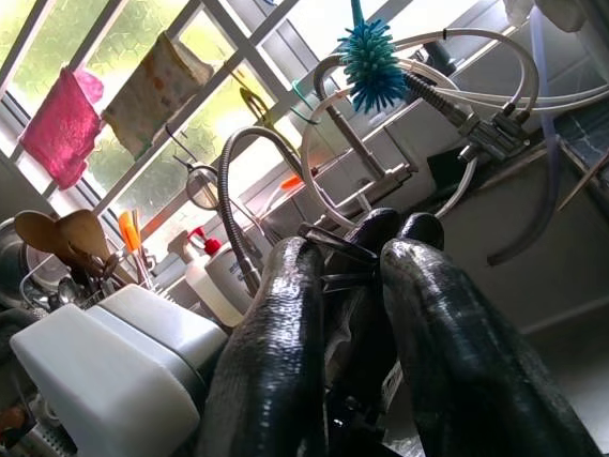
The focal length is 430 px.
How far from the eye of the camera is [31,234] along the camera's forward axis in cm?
70.4

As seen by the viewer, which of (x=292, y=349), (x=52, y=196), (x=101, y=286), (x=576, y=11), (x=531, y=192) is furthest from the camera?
(x=52, y=196)

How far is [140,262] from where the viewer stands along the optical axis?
0.850 m

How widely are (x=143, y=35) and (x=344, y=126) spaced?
42.0 centimetres

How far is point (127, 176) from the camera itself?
82.4 centimetres

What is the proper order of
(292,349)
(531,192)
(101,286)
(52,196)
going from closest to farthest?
(292,349)
(531,192)
(101,286)
(52,196)

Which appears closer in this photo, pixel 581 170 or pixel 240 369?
pixel 240 369

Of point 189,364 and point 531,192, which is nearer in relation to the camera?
point 189,364

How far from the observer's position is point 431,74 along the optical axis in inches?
22.00

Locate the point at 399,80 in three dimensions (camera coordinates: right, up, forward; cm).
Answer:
(9.3, 14.5, 41.4)

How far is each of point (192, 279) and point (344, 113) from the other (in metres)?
0.416

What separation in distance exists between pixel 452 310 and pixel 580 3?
0.356 metres

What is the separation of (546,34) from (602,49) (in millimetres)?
103

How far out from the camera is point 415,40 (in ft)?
1.416

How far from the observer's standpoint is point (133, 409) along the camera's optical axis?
0.070 metres

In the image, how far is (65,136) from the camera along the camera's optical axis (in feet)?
2.751

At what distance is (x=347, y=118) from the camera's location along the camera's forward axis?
2.015 ft

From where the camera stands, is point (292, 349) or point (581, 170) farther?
point (581, 170)

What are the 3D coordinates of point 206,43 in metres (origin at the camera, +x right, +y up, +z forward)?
(-0.163, 0.307, 0.699)

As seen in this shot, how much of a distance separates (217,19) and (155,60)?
133 mm

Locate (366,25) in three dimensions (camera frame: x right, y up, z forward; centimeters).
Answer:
(6.3, 20.8, 43.1)

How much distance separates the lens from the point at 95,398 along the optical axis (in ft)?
0.231
